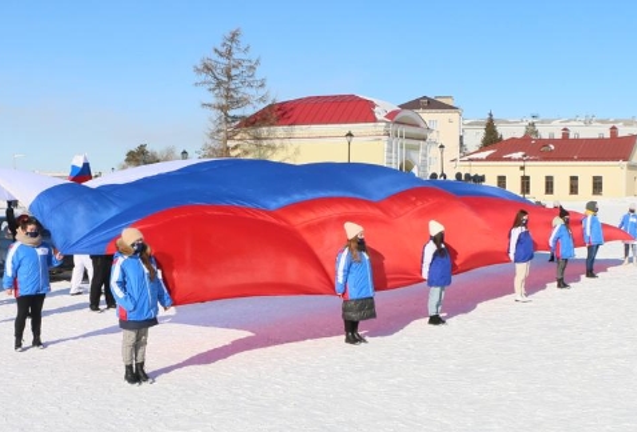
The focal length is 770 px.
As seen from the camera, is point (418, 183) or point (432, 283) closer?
point (432, 283)

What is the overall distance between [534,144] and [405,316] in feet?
215

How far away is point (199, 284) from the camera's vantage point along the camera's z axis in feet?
33.6

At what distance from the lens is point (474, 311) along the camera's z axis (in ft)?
48.5

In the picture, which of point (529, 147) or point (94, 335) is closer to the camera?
point (94, 335)

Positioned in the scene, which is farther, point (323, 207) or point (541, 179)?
point (541, 179)

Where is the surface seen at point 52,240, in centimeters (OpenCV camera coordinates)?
(-377, 35, 1084)

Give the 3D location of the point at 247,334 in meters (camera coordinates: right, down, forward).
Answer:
(-1.14, 1.90, 12.52)

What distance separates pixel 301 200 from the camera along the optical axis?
13281mm

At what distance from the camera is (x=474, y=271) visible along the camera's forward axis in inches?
812

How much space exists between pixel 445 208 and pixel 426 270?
2800 mm

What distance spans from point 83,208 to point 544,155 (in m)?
67.5

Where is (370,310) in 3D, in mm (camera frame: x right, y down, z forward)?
(770, 1395, 11571)

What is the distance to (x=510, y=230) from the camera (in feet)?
53.3

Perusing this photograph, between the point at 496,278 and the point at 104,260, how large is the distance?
10.1 m

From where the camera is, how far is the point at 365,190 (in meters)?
15.0

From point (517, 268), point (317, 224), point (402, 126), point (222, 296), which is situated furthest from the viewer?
point (402, 126)

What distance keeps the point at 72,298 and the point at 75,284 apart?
325mm

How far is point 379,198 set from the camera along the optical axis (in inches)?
580

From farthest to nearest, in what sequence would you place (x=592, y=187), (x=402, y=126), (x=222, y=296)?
(x=592, y=187), (x=402, y=126), (x=222, y=296)

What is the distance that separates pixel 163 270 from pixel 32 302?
2247mm

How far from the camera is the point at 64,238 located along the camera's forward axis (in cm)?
1069

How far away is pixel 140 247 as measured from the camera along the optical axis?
9.14 m
